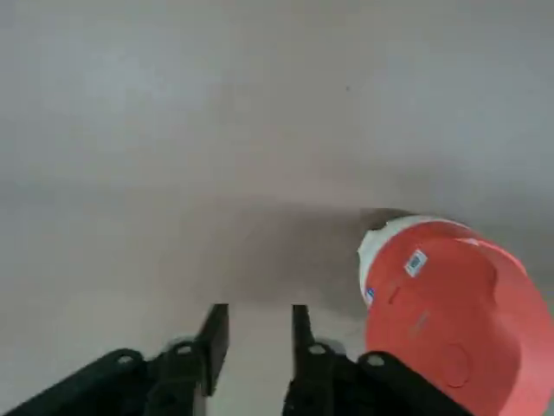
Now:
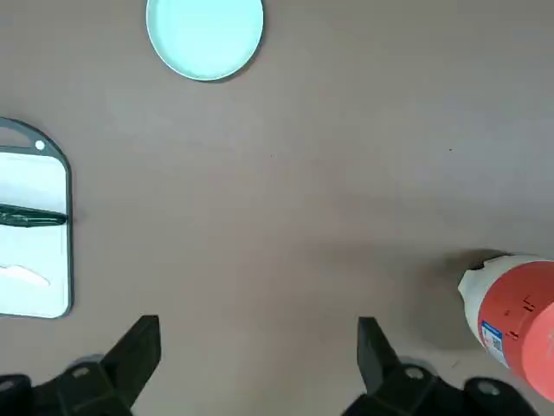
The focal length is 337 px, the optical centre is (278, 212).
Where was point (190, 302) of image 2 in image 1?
[59, 262]
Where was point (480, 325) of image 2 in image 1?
[366, 289]
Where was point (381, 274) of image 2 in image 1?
[272, 233]
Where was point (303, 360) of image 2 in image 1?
[190, 326]
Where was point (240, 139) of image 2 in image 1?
[98, 70]
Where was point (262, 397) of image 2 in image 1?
hidden
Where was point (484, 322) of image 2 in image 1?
[368, 287]
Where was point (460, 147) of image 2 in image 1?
[361, 86]
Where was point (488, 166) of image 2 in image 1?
[393, 110]
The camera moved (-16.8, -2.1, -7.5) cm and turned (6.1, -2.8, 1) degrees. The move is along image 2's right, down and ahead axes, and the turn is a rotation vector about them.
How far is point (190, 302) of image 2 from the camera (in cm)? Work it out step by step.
Same point in image 1: (59, 262)
Lens distortion: small
With the camera's turn undone = (59, 262) rotated by (-6.1, 2.8, -1) degrees = (78, 301)
Disparity in x = 78 − 190 = -112 px
Pixels from centre = 78 − 278 = -200 px
Depth = (focal length × move right − pixels from centre × move ahead) / disparity = (337 × (-16.8) − (-200) × (-7.5)) / (-112) = (-5661.6 − 1500) / (-112) = -7161.6 / (-112) = 63.9 cm
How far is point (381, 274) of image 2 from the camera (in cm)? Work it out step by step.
Same point in image 1: (272, 233)
Lens distortion: small
With the camera's turn undone = (272, 233) rotated by (-6.1, 2.8, -1) degrees = (289, 269)
Disparity in x = 289 − 381 = -92 px
Pixels from centre = 289 − 278 = 11 px
Depth = (focal length × move right − pixels from centre × move ahead) / disparity = (337 × (-16.8) − 11 × (-7.5)) / (-92) = (-5661.6 − (-82.5)) / (-92) = -5579.1 / (-92) = 60.6 cm
